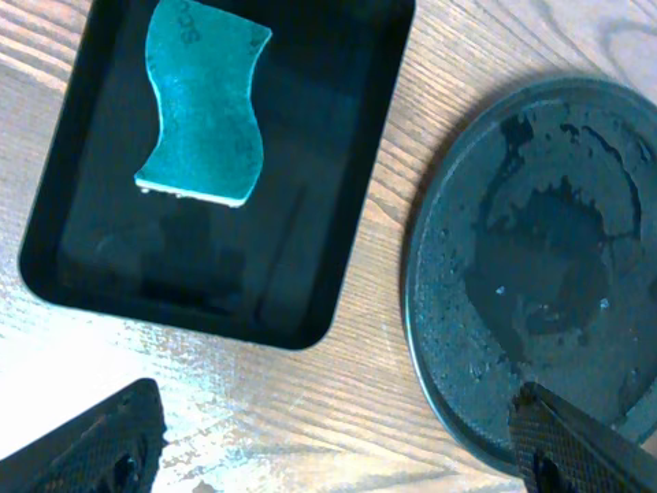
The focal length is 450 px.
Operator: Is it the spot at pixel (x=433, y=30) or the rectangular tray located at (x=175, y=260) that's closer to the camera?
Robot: The rectangular tray located at (x=175, y=260) is nearer the lens.
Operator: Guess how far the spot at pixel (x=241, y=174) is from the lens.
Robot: I'd say 28.7cm.
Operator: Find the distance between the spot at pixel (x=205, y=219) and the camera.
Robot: Depth: 30.8cm.
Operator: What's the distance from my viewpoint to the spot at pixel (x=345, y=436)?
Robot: It's about 35.0cm away.
